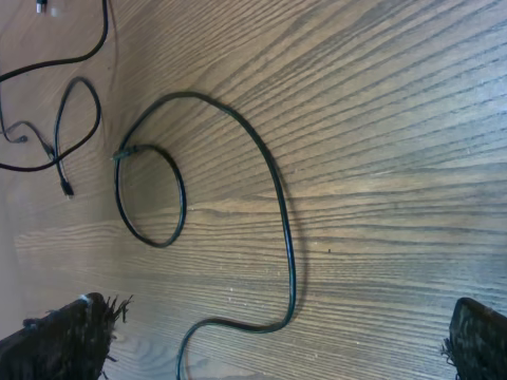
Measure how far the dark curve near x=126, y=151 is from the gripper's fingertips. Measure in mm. 369
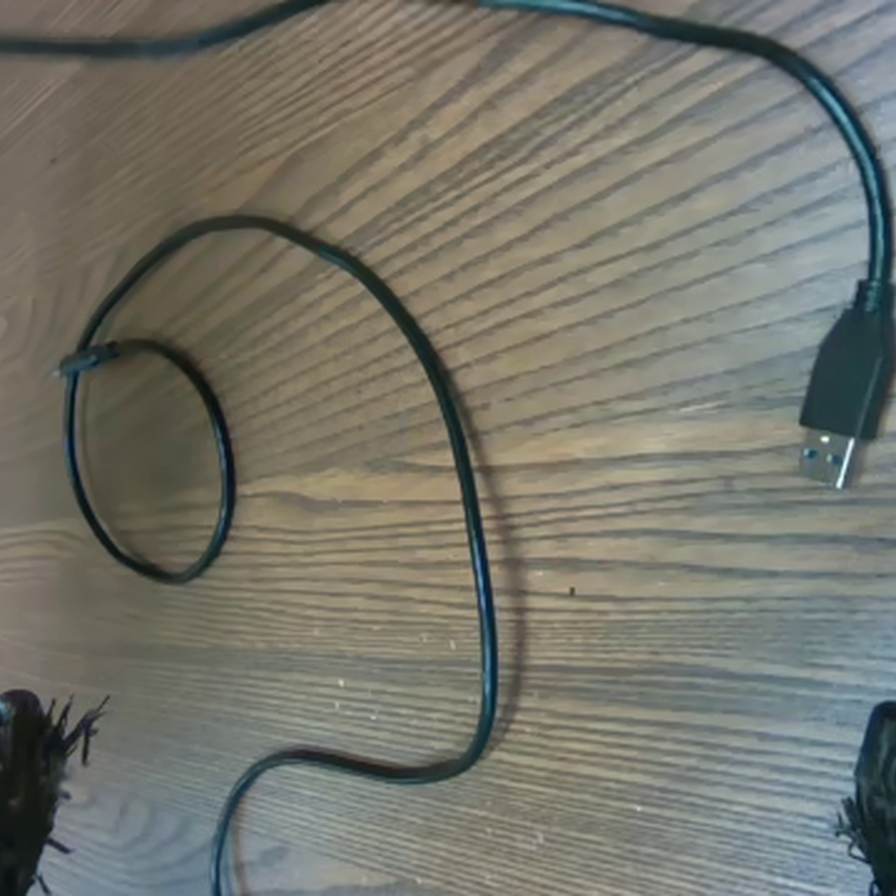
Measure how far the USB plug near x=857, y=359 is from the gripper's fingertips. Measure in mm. 145
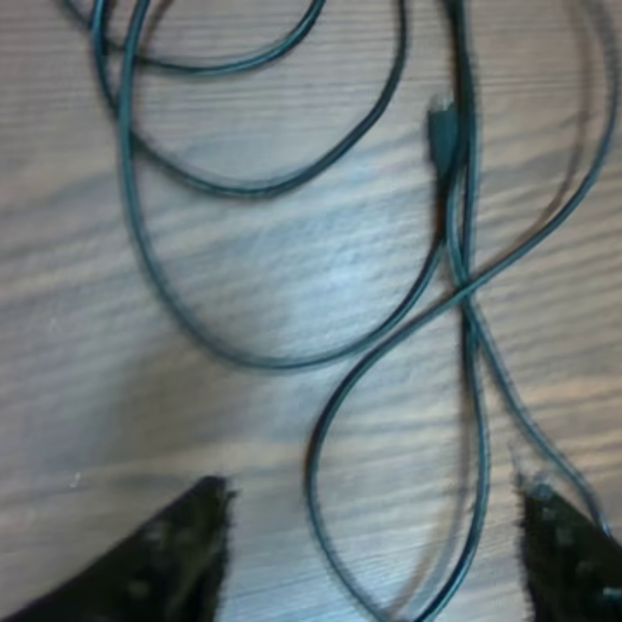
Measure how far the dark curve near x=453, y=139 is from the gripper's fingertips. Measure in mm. 188
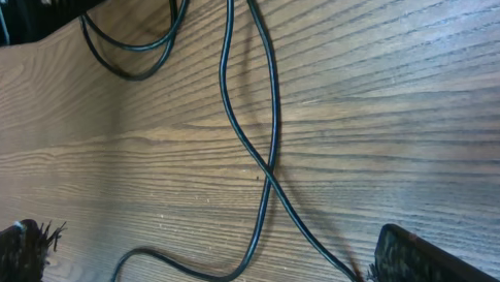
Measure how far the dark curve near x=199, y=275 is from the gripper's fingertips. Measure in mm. 233
